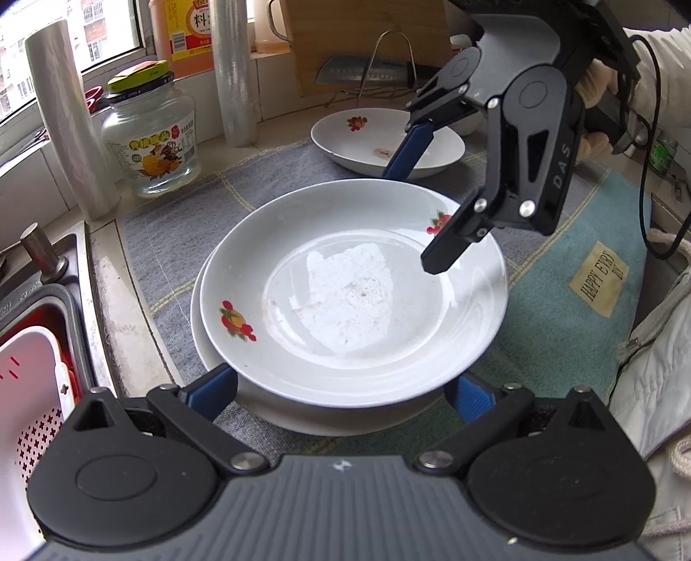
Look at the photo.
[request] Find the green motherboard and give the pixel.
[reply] no green motherboard in view
[request] Depth of pixel (351,366) from the viewer? Measure in cm. Don't use digits.
[reply] sixteen centimetres
[request] Do you see a teal mat anywhere?
[reply] yes
[request] Judge whether the counter at (108,311) lies more than 17 centimetres away from the camera.
[reply] yes
[request] Where in the image can you see the grey mat?
[reply] (173,233)
